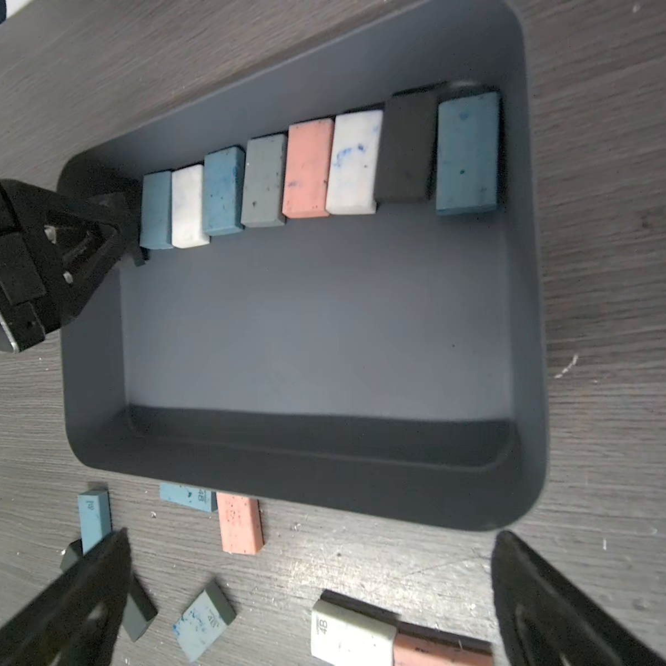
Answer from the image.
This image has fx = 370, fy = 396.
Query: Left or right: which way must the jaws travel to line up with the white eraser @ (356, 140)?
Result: Right.
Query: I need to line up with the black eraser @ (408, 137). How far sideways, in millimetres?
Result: 39 millimetres right.
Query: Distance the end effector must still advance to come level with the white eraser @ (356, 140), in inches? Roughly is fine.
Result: Approx. 6 inches.
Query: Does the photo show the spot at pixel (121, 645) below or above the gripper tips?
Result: Below.
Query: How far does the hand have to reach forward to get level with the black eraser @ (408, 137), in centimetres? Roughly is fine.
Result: Approx. 13 centimetres.
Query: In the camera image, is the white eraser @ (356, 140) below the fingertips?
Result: No.
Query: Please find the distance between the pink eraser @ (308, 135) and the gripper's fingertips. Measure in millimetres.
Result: Approx. 179 millimetres.
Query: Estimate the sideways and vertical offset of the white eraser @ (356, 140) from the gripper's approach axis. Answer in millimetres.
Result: 16 millimetres right, 86 millimetres up.
